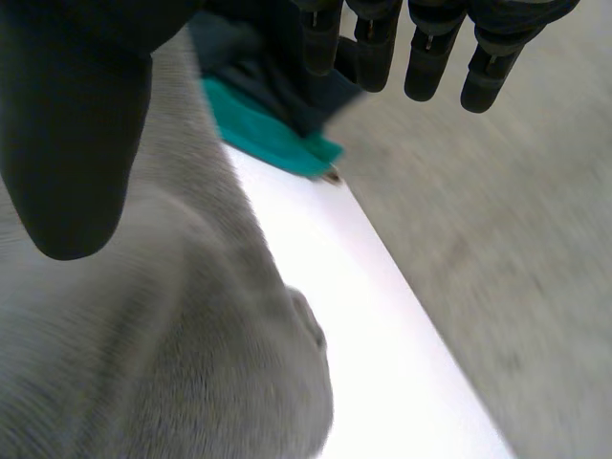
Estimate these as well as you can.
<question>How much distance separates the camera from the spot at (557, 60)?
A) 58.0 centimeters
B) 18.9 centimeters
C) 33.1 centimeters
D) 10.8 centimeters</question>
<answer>A</answer>
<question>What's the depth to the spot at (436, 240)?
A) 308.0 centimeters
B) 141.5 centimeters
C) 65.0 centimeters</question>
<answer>C</answer>
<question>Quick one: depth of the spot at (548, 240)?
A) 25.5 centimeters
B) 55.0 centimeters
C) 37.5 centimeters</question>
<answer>B</answer>
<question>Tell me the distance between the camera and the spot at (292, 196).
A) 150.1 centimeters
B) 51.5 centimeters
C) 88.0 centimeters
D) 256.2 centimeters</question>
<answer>B</answer>
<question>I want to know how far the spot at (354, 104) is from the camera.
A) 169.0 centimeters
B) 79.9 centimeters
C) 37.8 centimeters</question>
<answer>B</answer>
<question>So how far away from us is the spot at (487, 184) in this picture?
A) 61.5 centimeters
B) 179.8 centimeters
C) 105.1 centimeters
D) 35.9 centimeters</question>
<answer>A</answer>
